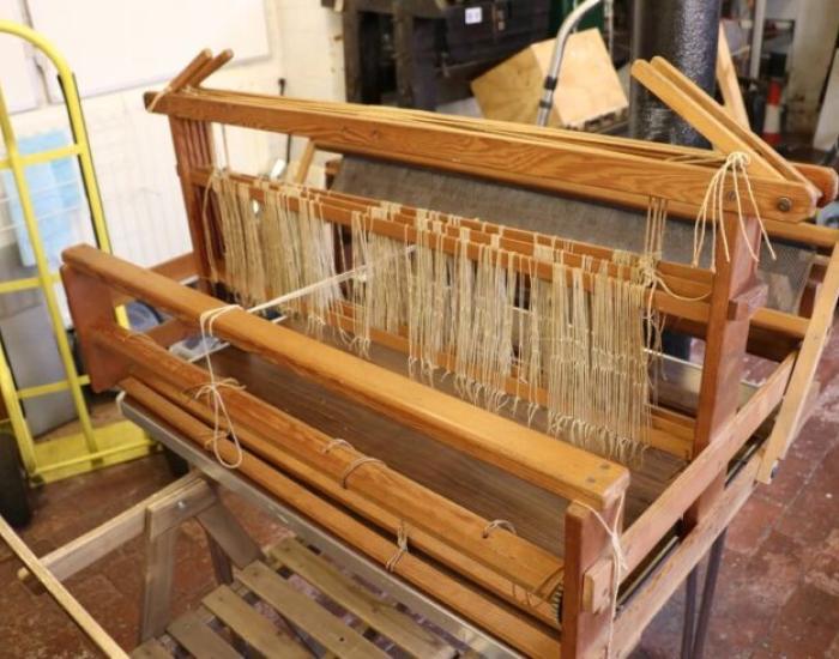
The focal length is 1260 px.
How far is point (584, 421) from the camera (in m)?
1.560
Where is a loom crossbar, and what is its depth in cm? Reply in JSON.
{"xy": [375, 385], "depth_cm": 134.4}
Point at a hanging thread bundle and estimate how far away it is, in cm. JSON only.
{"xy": [460, 308], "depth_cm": 161.1}
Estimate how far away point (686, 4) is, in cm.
195.9
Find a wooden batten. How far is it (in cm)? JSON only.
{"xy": [483, 152], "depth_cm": 146.3}
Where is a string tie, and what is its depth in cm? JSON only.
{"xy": [216, 392], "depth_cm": 158.9}
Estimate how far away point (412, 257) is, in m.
1.669
